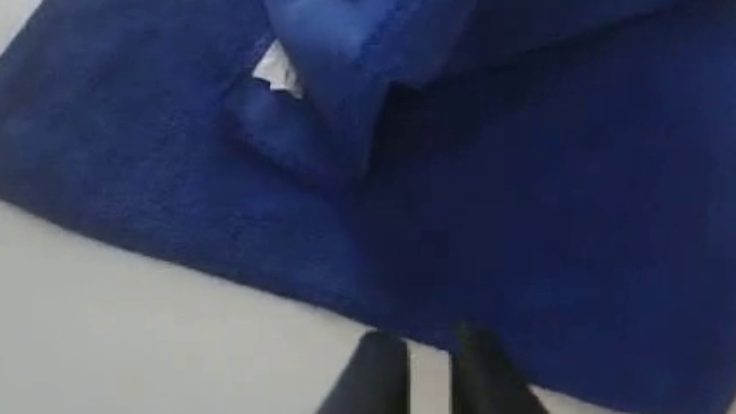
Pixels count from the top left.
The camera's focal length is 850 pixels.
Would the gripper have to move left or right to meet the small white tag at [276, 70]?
Left.

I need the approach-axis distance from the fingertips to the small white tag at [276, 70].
0.213 metres.

